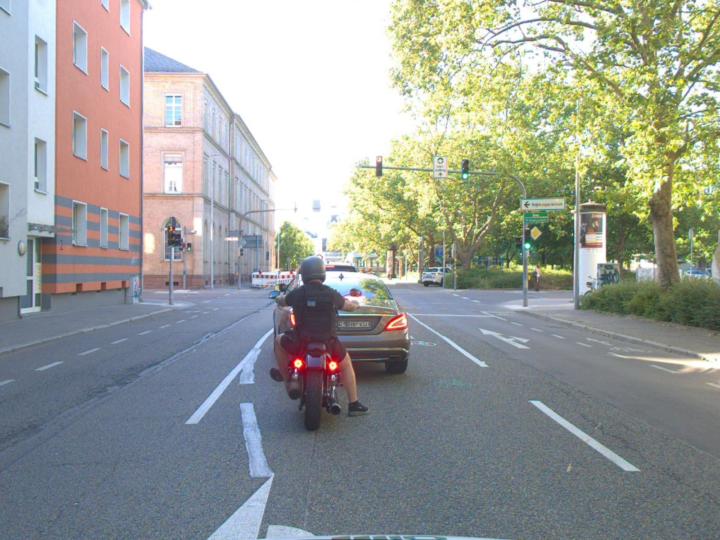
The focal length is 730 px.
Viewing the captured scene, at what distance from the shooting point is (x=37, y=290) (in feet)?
70.1

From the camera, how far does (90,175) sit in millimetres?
24573

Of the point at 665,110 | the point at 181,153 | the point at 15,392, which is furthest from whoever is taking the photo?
the point at 181,153

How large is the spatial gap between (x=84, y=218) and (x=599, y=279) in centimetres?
1859

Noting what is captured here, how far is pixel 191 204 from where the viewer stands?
158ft

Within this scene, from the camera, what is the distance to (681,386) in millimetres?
10017

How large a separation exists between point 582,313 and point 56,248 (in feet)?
55.5

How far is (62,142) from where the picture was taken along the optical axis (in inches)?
870

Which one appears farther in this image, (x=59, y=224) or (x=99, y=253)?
(x=99, y=253)

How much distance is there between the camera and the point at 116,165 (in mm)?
27475

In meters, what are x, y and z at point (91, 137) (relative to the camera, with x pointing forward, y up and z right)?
(24.63, 4.29, -9.17)

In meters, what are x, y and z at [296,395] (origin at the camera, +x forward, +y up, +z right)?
(6.71, -1.10, -0.58)

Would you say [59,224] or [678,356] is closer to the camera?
[678,356]

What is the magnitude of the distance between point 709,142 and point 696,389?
532 inches

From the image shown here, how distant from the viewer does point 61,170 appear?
22060 mm

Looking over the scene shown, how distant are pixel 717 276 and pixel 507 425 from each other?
12.0 m

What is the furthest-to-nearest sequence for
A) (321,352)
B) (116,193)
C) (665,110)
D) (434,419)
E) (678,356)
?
1. (116,193)
2. (665,110)
3. (678,356)
4. (434,419)
5. (321,352)

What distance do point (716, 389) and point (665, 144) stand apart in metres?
12.9

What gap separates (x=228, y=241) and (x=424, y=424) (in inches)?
2120

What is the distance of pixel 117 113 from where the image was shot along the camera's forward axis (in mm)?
27632

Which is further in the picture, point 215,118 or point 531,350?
point 215,118

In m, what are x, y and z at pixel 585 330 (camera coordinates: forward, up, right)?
(19.61, -1.56, 6.05)

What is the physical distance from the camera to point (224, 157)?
57.2 m
